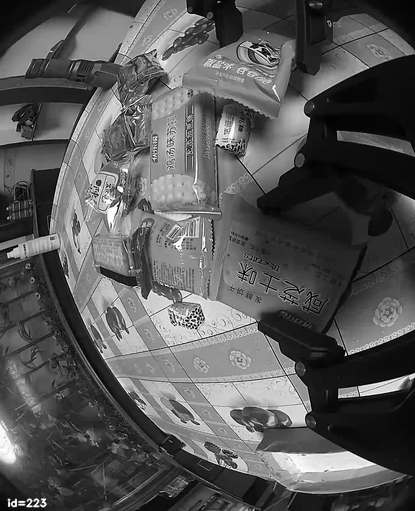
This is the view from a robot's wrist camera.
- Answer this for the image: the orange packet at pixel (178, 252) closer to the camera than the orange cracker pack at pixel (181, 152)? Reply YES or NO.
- NO
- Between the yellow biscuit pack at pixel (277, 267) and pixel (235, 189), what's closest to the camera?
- the yellow biscuit pack at pixel (277, 267)
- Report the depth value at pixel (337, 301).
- roughly 9.4 cm
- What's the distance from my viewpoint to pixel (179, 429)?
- roughly 33.6 cm
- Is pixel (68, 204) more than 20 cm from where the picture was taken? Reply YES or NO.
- YES
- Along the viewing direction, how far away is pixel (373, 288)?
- roughly 9.3 cm
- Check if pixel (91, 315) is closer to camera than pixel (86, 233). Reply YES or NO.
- NO
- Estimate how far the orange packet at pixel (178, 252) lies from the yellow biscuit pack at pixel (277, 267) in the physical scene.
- roughly 7.5 cm
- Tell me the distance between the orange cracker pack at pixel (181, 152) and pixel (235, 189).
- roughly 4.7 cm
